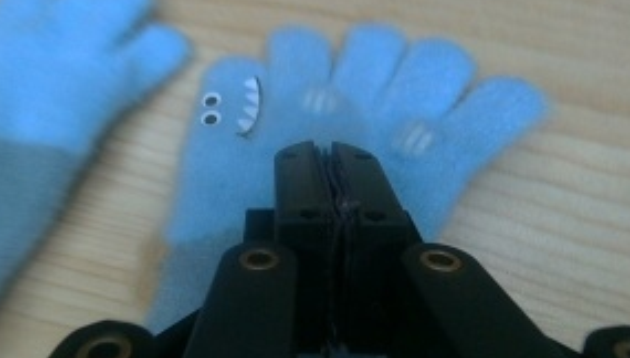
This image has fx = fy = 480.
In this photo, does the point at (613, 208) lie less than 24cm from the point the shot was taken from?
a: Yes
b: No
a: Yes

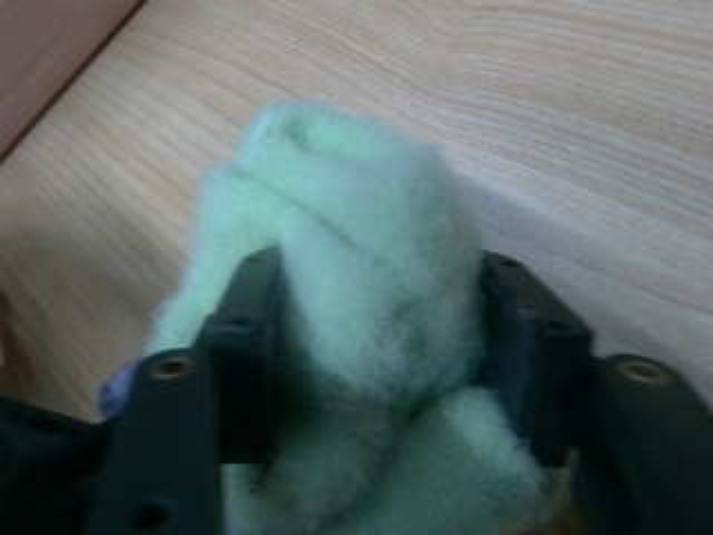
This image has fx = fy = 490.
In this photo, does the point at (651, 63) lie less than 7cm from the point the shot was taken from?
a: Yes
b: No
b: No

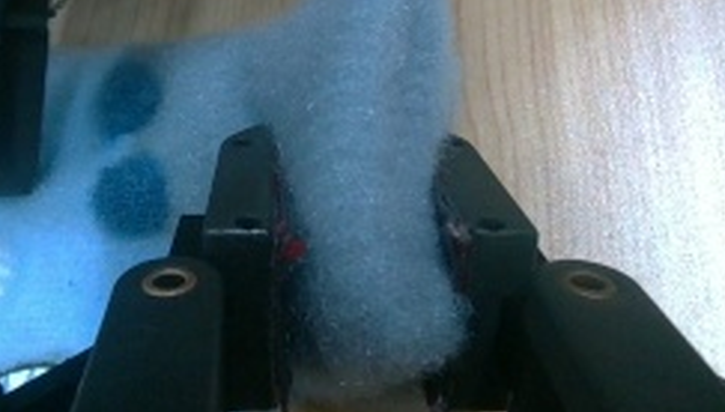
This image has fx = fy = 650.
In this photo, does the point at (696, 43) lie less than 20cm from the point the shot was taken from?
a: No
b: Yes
b: Yes

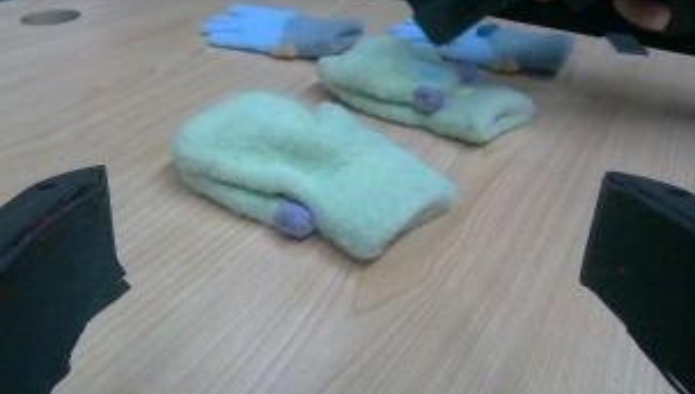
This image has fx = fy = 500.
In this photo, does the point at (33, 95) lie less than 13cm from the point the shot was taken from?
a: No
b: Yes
a: No

